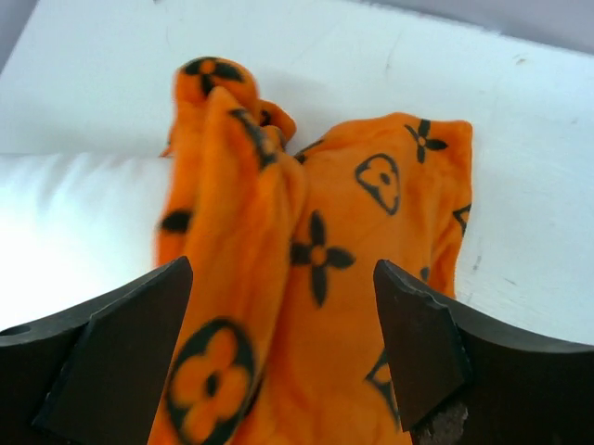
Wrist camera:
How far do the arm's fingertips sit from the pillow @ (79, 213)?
218 millimetres.

